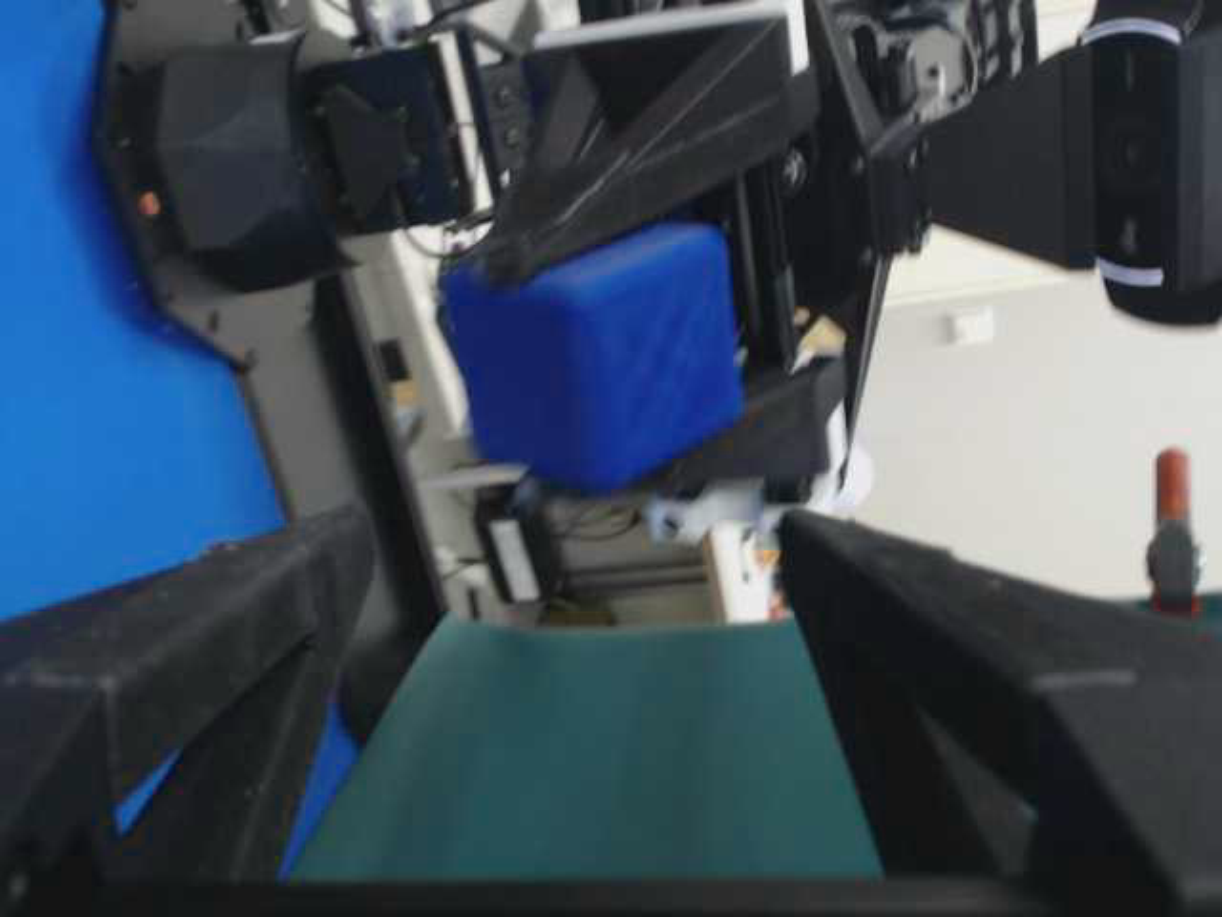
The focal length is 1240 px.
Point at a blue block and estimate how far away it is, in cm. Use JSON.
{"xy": [600, 371], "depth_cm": 21.4}
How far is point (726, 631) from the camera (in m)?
0.880
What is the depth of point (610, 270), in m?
0.216
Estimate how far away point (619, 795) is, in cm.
73.6
